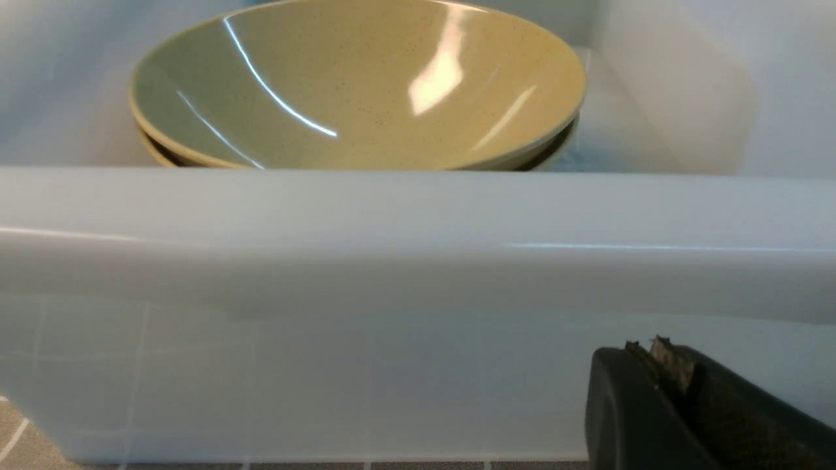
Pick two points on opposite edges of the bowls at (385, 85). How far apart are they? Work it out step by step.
True span ≈ 21.6 cm
Edges: (131, 85), (585, 85)
Apparent span = 585 - 131 = 454 px
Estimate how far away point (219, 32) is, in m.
0.333
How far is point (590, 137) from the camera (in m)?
0.459
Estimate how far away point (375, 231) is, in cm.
13.2
